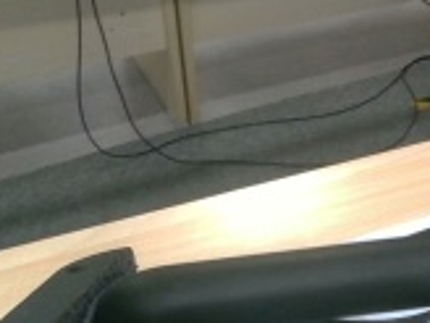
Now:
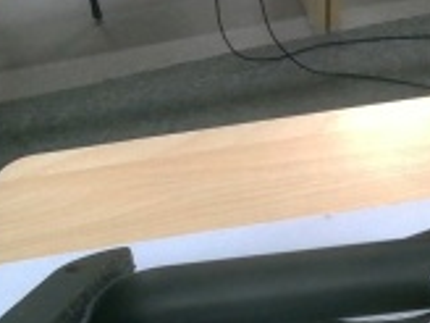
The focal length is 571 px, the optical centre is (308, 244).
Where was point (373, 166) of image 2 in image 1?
[254, 236]
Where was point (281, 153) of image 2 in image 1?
[176, 235]
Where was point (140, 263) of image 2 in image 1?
out of view
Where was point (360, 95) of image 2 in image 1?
[228, 179]
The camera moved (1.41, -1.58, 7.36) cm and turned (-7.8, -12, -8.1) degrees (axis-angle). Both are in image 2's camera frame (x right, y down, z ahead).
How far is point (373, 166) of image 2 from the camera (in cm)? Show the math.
In image 1: (254, 236)
Lens distortion: small
Corrected for the turn = (254, 236) rotated by (7.8, 12, 8.1) degrees = (381, 158)
Shift in x = 381 - 373 = 8 px, too small to triangulate
Depth by eye: about 35.8 cm
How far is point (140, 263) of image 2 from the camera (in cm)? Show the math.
In image 1: out of view, so can't triangulate
Depth by eye: about 29.5 cm
